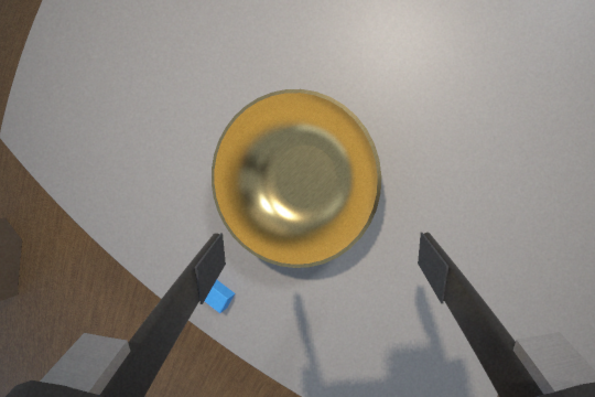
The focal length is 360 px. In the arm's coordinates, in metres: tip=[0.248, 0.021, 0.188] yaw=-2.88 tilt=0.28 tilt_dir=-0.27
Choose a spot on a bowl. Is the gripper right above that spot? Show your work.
Bowl: pixel (296, 178)
Going straight down, the gripper lands at: (357, 213)
Error right in the picture ≈ -0.056 m
Error up in the picture ≈ 0.027 m
Picture right, in the arm's axes = (cos(yaw), sin(yaw)) = (cos(-2.88), sin(-2.88)) = (-0.966, -0.259)
Picture up, in the arm's axes = (-sin(yaw), cos(yaw)) = (0.259, -0.966)
Move = error right × picture right + error up × picture up = -0.056 × (-0.966, -0.259) + 0.027 × (0.259, -0.966) = (0.061, -0.012) m
Target = tip + move = (0.248, 0.021) + (0.061, -0.012) = (0.309, 0.009) m
Length of the move = √(0.061² + (-0.012)²) = 0.062 m
Lined up (within 0.02 m)? 0.062 ≥ 0.02, so no
